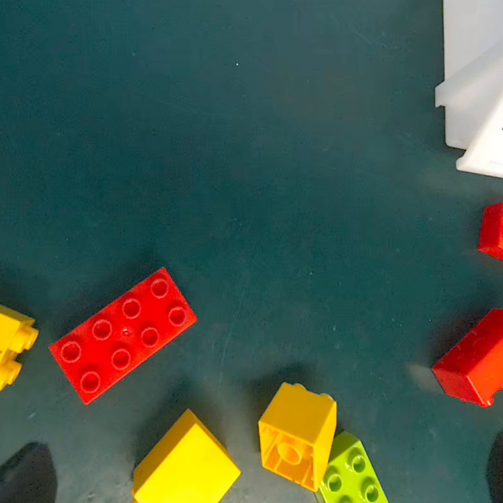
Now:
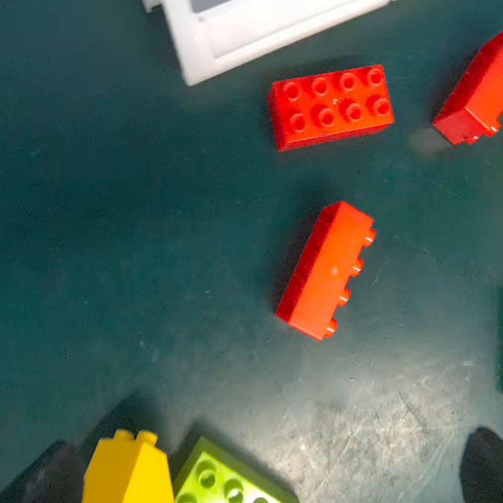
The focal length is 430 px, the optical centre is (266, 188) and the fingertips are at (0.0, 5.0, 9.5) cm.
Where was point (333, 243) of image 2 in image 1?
out of view
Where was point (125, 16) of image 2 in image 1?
[393, 98]
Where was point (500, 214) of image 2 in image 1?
out of view
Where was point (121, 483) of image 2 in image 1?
[315, 422]
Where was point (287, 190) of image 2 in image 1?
[474, 281]
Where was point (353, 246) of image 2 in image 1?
out of view
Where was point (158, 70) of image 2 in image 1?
[424, 147]
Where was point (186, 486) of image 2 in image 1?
[338, 459]
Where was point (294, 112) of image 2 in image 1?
out of view
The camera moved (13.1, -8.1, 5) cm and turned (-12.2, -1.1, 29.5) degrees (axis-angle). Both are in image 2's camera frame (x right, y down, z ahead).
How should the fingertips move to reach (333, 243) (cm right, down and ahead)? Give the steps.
Same point in image 1: out of view, so can't triangulate
Estimated depth ≈ 21.3 cm
Right of the camera ≈ 3.3 cm
Down from the camera ≈ 2.5 cm
Offset = (right, down, depth) - fingertips = (3.3, 2.5, 21.3) - (0.0, 5.0, 9.5) = (3.3, -2.5, 11.8) cm
Between the fingers? no
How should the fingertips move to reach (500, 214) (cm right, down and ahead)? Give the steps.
Same point in image 1: out of view, so can't triangulate
Estimated depth ≈ 26.9 cm
Right of the camera = (x - centre x) × depth / focal length = (500 - 266) × 26.9 / 430 = 14.6 cm
Down from the camera = (y - centre y) × depth / focal length = (214 - 188) × 26.9 / 430 = 1.6 cm
Offset = (right, down, depth) - fingertips = (14.6, 1.6, 26.9) - (0.0, 5.0, 9.5) = (14.6, -3.4, 17.4) cm
Between the fingers? no
